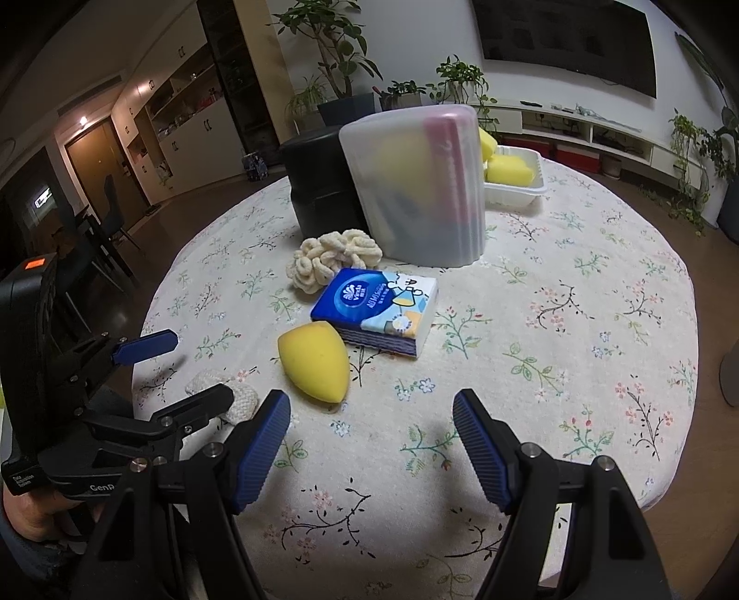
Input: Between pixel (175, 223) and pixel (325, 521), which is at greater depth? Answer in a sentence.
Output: Pixel (175, 223) is deeper.
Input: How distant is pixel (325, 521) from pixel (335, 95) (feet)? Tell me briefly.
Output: About 7.8 ft.
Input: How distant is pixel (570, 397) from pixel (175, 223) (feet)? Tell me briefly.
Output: Best guess: 10.3 ft.
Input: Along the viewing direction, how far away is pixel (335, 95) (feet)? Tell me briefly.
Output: Looks like 5.4 ft.
